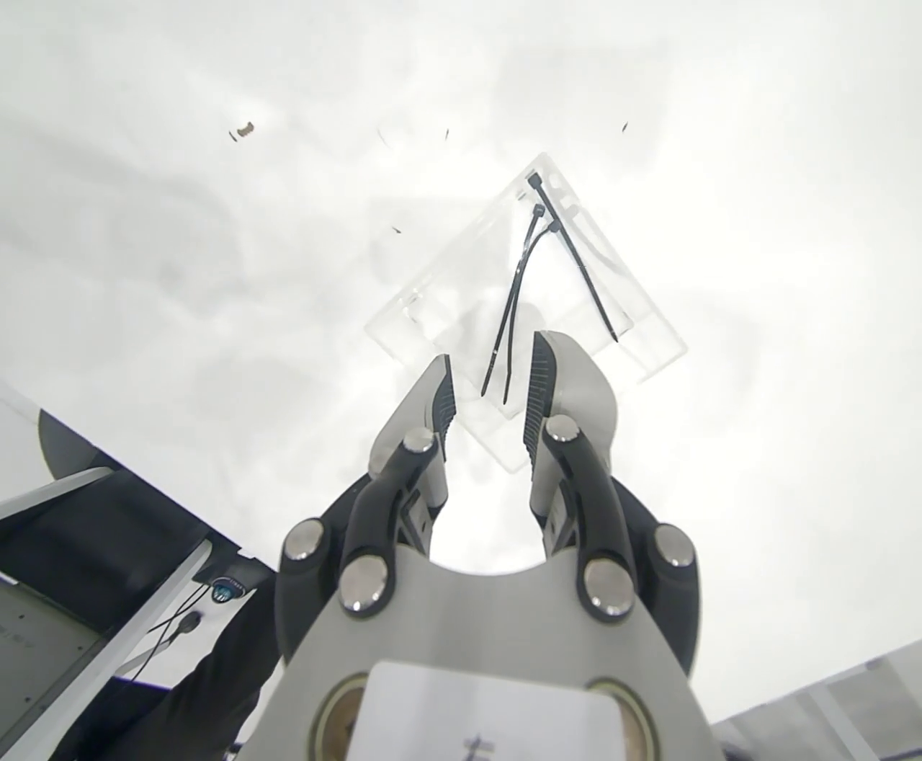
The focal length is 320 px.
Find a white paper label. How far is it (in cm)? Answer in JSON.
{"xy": [418, 712], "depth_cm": 4.7}
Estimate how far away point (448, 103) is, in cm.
14.0
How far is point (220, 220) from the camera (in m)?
0.158
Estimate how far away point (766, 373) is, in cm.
17.3
